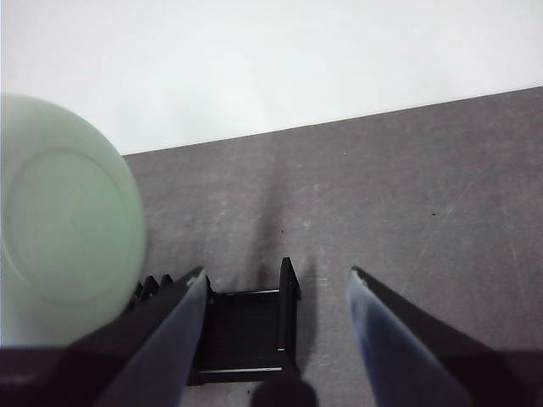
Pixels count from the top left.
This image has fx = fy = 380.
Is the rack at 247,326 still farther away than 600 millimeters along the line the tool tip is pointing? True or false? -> False.
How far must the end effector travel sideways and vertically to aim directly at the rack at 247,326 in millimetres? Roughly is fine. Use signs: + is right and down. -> [-39, +256]
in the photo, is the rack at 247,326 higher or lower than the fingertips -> Lower.
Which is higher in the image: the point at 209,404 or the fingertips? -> The fingertips.
